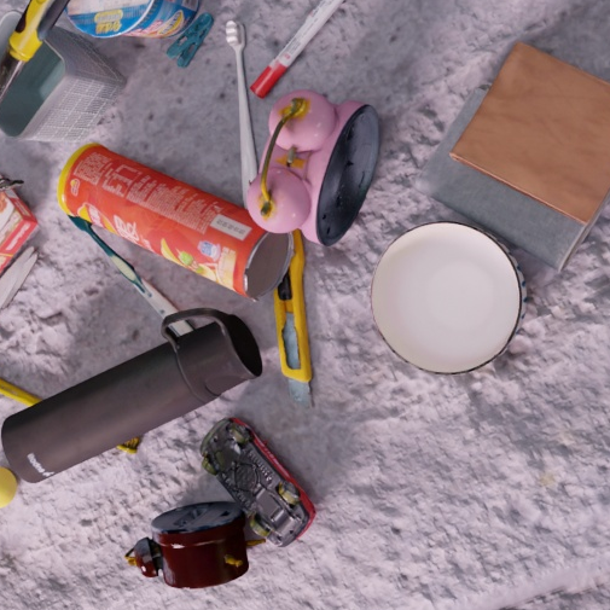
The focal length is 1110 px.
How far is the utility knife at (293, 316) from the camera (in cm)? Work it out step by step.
Opposite edges: (293, 231), (304, 403)
Physical size across the line of sight ≈ 14.8 cm
Size in pixels = √((304 - 293)² + (403 - 231)²) = 172 px
Distance from the camera = focal length · physical size / size in pixels = 1110 · 14.8 / 172 = 95.5 cm
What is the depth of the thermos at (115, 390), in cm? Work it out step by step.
Opposite edges: (3, 451), (250, 328)
Physical size across the line of sight ≈ 24.6 cm
Size in pixels = √((250 - 3)² + (451 - 328)²) = 276 px
Distance from the camera = focal length · physical size / size in pixels = 1110 · 24.6 / 276 = 98.9 cm
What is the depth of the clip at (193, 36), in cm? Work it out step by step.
Opposite edges: (211, 15), (174, 61)
Physical size across the line of sight ≈ 5.3 cm
Size in pixels = √((211 - 174)² + (61 - 15)²) = 59 px
Distance from the camera = focal length · physical size / size in pixels = 1110 · 5.3 / 59 = 99.7 cm
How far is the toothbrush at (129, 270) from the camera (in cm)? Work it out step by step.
Opposite edges: (70, 217), (189, 331)
Physical size across the line of sight ≈ 15.4 cm
Size in pixels = √((189 - 70)² + (331 - 217)²) = 165 px
Distance from the camera = focal length · physical size / size in pixels = 1110 · 15.4 / 165 = 103.6 cm
